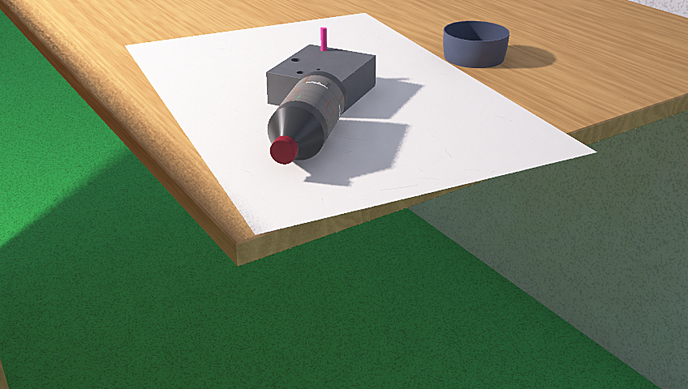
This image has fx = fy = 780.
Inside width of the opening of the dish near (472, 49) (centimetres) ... 10 centimetres
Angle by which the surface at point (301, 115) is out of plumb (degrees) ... 52°
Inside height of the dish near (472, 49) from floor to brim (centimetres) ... 4 centimetres
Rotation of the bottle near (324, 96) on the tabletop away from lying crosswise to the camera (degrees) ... 76°
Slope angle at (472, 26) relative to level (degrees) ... 89°
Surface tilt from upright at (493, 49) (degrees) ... 3°
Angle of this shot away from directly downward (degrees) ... 60°
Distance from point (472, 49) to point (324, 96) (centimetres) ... 34 centimetres
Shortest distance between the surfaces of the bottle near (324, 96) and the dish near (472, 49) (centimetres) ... 28 centimetres
